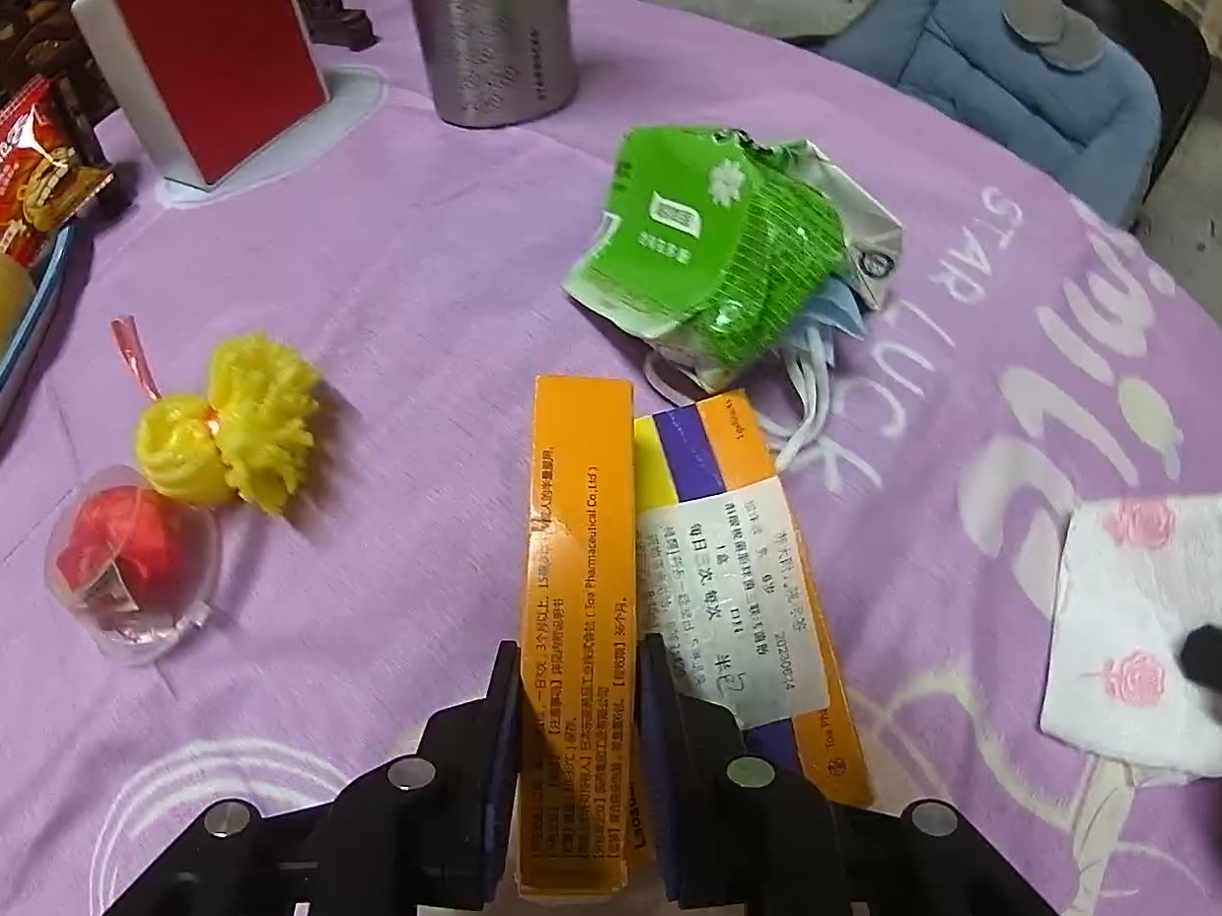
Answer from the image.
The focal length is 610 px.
The orange medicine box at pixel x=578, y=619 has a width of 2.1 centimeters.
